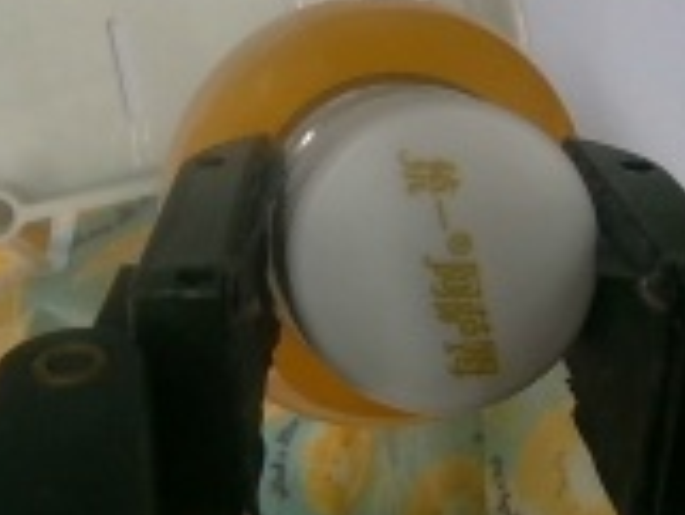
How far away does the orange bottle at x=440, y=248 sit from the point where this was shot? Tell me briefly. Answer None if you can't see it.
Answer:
8.9 centimeters, roughly.
